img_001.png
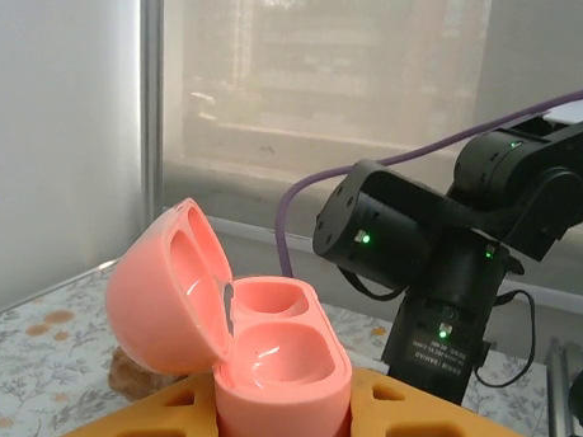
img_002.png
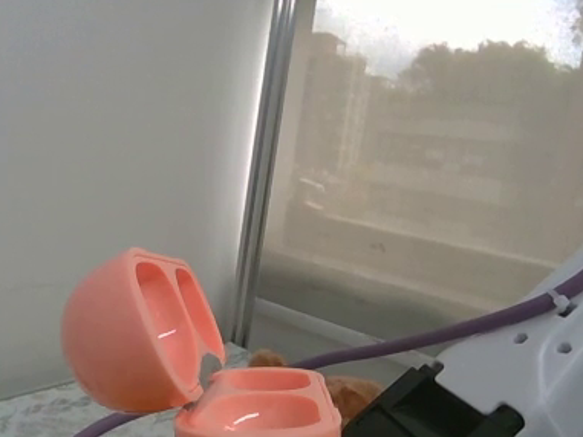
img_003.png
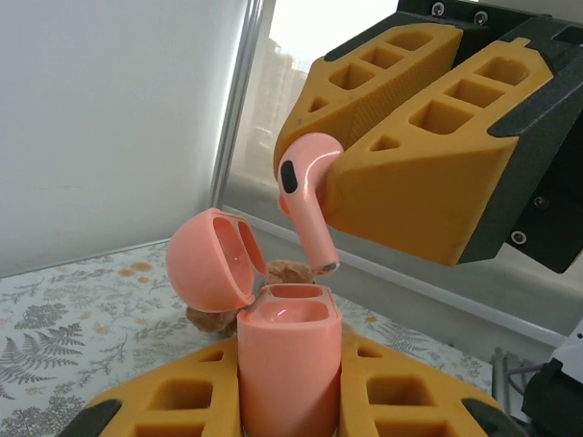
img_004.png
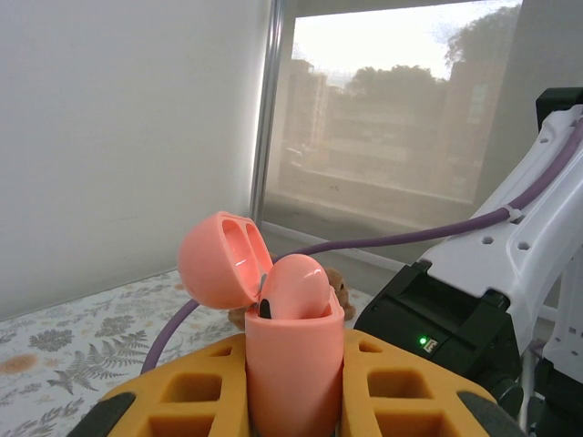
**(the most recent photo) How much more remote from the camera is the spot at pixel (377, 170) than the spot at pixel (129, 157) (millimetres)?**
160

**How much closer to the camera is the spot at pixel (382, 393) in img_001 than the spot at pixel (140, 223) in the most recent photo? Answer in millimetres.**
734

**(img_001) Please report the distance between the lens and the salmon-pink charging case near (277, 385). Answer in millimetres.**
75

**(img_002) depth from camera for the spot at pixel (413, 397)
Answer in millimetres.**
269

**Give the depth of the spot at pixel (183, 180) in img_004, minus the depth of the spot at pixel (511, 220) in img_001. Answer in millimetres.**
590

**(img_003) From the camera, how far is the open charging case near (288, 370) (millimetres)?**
66

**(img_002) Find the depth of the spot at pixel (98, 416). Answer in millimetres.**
715

